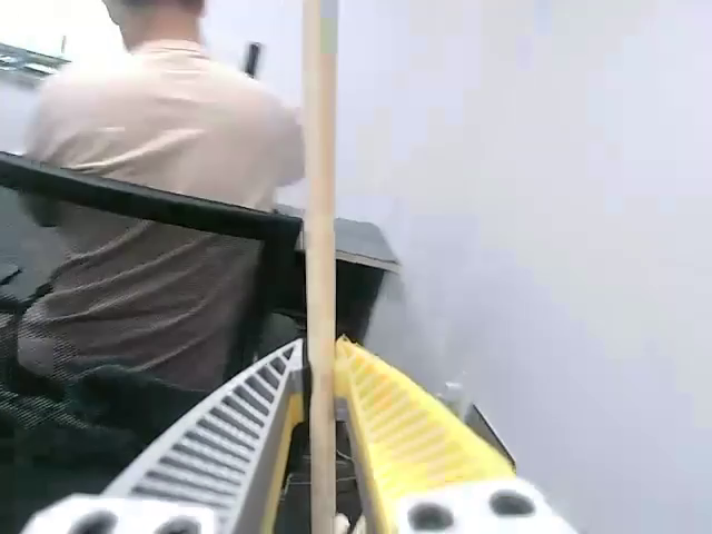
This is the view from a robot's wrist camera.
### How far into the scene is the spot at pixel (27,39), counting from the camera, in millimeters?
approx. 2305 millimeters

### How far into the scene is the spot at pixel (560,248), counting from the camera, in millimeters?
approx. 1039 millimeters

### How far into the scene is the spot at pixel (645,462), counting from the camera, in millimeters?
approx. 780 millimeters

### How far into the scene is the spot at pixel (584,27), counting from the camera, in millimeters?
approx. 1058 millimeters

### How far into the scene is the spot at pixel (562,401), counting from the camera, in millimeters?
approx. 983 millimeters

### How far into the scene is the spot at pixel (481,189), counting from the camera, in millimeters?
approx. 1345 millimeters

